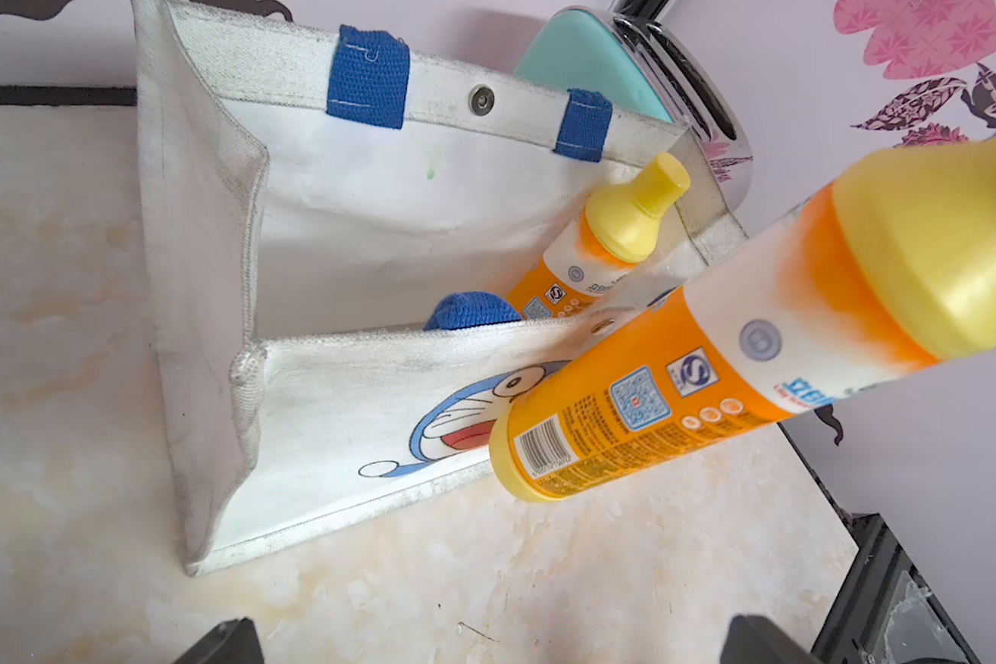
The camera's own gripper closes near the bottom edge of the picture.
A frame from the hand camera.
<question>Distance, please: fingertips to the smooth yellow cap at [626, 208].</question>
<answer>28.1 centimetres</answer>
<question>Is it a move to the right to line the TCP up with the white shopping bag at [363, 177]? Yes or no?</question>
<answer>No</answer>
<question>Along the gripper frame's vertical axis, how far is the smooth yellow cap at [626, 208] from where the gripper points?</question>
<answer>Up by 2.4 centimetres</answer>
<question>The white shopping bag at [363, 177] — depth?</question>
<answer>26.4 centimetres</answer>
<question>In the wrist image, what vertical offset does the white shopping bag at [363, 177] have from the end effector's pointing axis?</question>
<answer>Up by 4.9 centimetres</answer>
